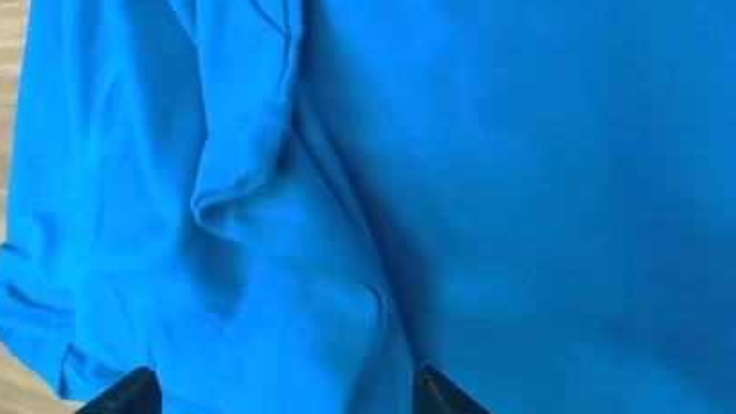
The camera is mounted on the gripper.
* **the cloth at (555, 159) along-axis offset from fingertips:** 4cm
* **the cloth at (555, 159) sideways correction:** 6cm to the right
